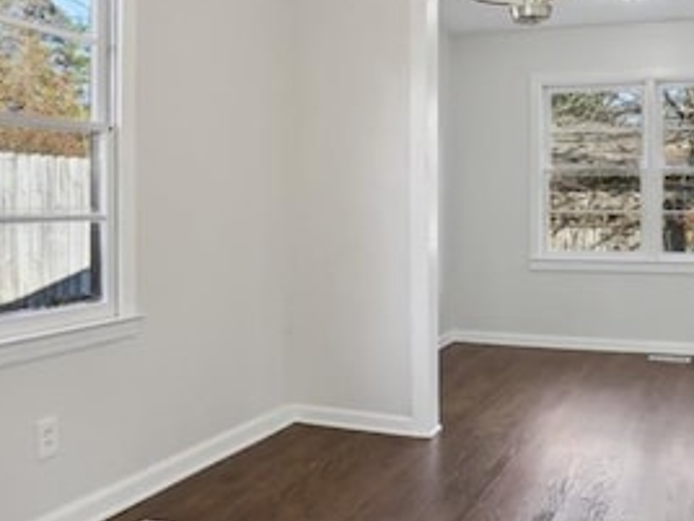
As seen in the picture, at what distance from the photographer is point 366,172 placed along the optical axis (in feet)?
13.1

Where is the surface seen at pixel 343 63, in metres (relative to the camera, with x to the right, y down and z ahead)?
(0.00, -1.03, 4.03)

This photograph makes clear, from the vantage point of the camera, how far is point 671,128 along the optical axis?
5.67 metres

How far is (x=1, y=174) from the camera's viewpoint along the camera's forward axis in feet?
9.15

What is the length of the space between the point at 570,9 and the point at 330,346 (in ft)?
9.86

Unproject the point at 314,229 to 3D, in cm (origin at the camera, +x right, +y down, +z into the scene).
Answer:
(-14, -18, 417)

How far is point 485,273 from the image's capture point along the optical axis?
21.0 ft

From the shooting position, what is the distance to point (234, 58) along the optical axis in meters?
3.74

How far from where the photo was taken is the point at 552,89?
604 cm

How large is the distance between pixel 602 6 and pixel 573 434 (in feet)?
9.97

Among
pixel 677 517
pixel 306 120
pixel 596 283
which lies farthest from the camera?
pixel 596 283

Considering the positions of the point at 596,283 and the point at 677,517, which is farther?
the point at 596,283

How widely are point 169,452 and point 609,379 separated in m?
2.87

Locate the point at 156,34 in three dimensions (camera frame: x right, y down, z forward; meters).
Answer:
(-0.75, -0.93, 3.29)

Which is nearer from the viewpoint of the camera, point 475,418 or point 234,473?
point 234,473

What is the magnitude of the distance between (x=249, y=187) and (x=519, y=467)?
72.8 inches

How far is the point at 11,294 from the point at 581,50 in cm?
455

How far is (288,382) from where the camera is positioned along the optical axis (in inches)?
169

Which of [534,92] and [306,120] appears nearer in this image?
[306,120]

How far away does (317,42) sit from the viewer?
410 centimetres

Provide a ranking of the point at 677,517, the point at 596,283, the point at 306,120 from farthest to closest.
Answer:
the point at 596,283
the point at 306,120
the point at 677,517

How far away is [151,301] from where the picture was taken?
336cm

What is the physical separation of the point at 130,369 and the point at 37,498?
0.57m
